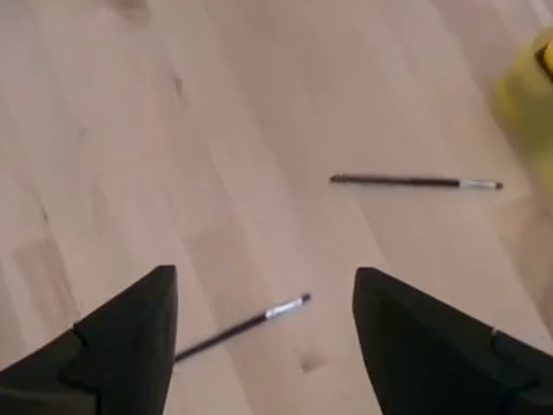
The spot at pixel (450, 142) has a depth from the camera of 42.9 cm.
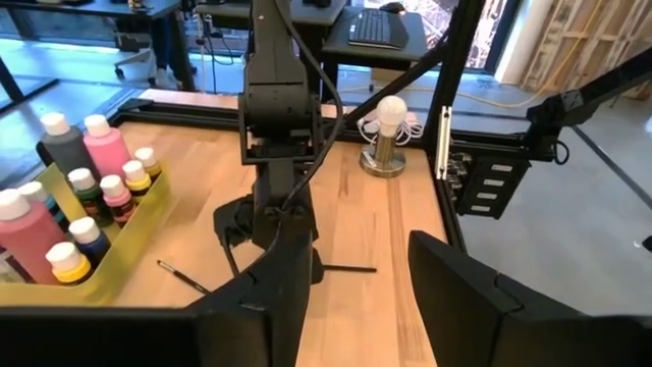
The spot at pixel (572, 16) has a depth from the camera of 290.2 cm.
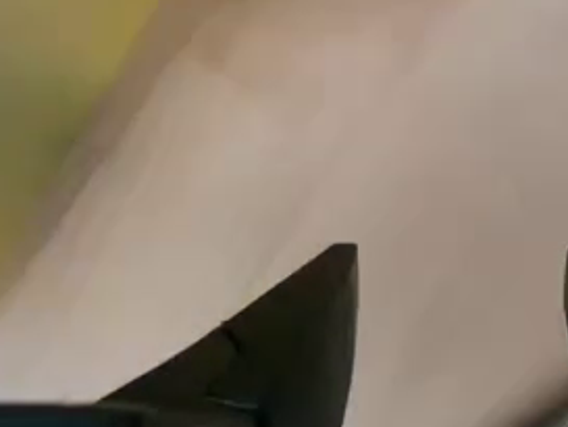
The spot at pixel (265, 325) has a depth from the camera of 7.8 cm.
